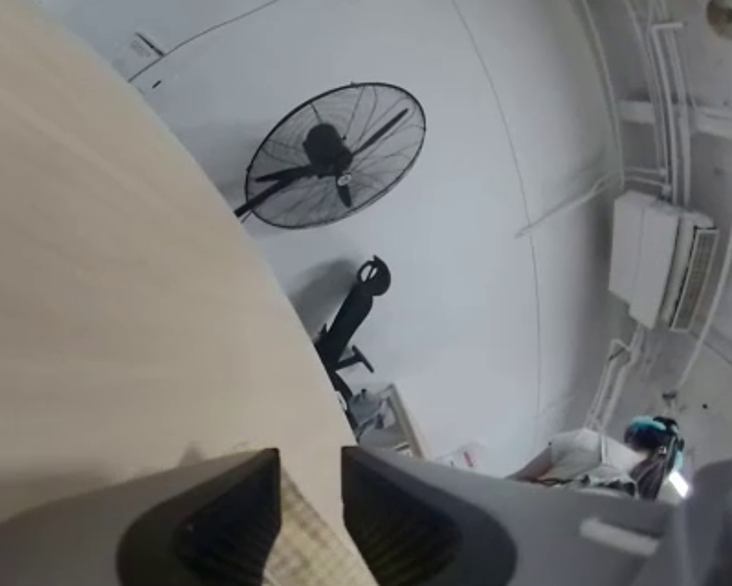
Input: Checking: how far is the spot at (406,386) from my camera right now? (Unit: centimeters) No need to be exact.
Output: Maybe 223 centimeters.
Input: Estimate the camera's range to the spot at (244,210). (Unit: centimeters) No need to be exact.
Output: Approximately 110 centimeters.
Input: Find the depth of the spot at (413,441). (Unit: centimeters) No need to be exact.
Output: About 172 centimeters from the camera.
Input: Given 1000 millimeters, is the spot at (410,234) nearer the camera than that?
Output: no
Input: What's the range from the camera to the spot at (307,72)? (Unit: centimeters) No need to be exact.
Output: Maybe 113 centimeters.
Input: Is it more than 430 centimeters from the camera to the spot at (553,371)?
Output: no
